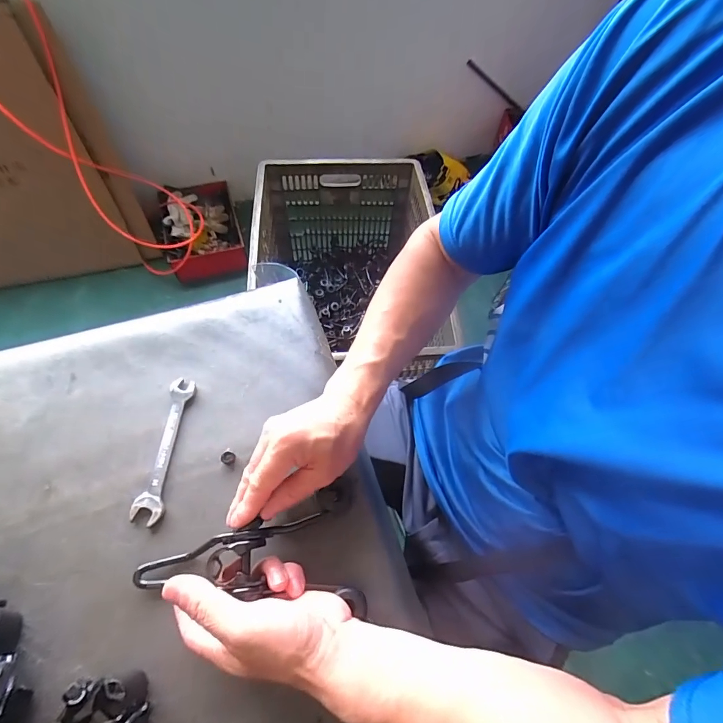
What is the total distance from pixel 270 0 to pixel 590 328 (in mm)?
696

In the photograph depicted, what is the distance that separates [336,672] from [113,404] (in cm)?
33.5

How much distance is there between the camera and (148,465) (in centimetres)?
37.8

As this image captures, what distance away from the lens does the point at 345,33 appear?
0.732 m

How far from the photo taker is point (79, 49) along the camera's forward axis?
927mm

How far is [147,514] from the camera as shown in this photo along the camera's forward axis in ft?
1.162

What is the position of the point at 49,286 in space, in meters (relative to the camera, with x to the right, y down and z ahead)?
(-1.054, -0.253, 1.273)

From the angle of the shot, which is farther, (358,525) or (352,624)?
(358,525)

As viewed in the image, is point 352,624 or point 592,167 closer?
point 592,167

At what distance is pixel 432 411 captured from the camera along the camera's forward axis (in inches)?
18.70

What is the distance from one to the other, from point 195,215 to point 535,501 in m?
1.424

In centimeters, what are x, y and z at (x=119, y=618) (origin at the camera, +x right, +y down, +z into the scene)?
(-20.6, 21.8, 32.0)

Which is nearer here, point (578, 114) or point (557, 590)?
point (578, 114)

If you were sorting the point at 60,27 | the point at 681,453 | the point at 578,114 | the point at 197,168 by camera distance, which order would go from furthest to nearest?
the point at 197,168, the point at 60,27, the point at 578,114, the point at 681,453

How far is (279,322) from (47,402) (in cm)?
25.7

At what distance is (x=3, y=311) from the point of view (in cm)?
126.0

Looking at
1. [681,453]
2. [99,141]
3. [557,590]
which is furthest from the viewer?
[99,141]

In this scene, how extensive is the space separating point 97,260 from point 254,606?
5.987ft

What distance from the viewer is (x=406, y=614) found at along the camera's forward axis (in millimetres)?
327

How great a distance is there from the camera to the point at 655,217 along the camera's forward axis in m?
0.202

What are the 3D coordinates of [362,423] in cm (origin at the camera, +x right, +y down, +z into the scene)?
(0.1, 5.6, 33.9)

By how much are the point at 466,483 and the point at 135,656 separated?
0.336m

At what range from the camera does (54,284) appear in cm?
128.2
